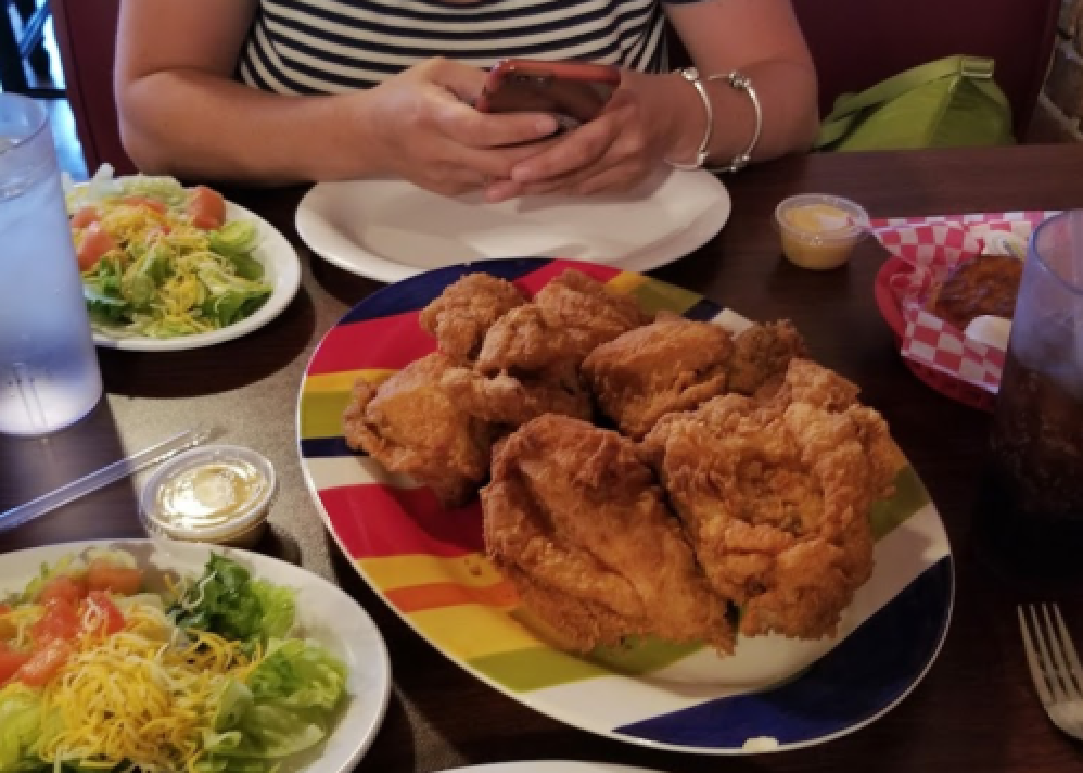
- Which of these two is further from the camera: the fried chicken breast at pixel column 780, row 496, the white plate at pixel column 506, row 229?
A: the fried chicken breast
B: the white plate
- B
- the fried chicken breast at pixel column 780, row 496 how wide
A: 45 cm
B: 23 cm
C: 12 cm
- C
- If you measured the white plate at pixel column 506, row 229 with a tape, what would you get along its longest side?
A: 57 cm
B: 18 cm
C: 39 cm
D: 26 cm
- D
- When you look at this picture and think about how far things are from the camera, which would you say is nearer, the green bag at pixel column 923, row 109 or the colorful striped platter at pixel column 636, row 669?
A: the green bag
B: the colorful striped platter
- B
